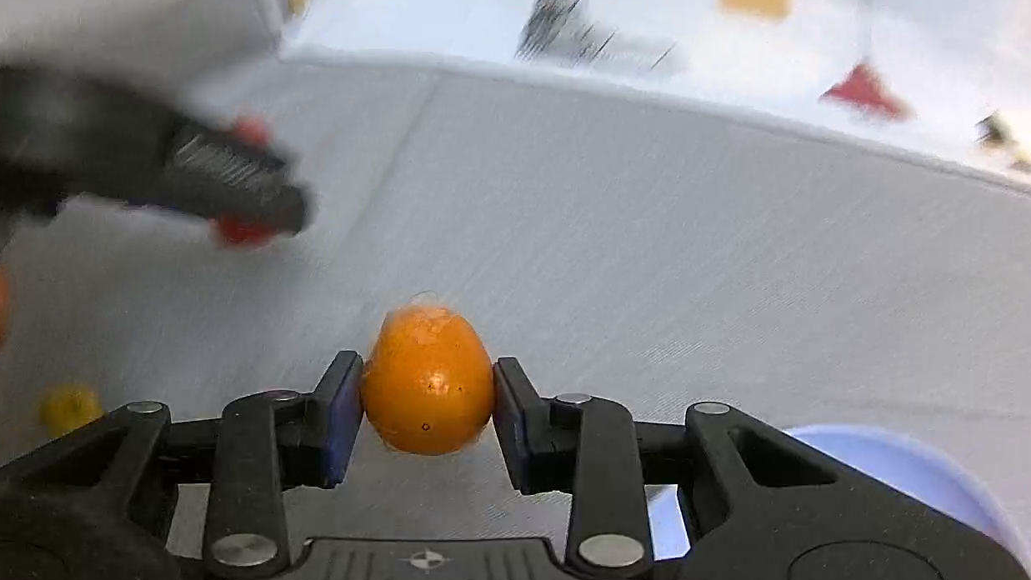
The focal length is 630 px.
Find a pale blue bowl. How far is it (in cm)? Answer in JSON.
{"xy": [934, 490], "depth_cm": 17.0}
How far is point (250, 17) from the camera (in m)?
0.413
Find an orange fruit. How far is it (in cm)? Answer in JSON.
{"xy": [427, 386], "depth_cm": 12.7}
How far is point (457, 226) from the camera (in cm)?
31.7
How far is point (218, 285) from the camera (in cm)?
29.3
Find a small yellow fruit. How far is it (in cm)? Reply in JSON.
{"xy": [68, 407], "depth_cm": 21.5}
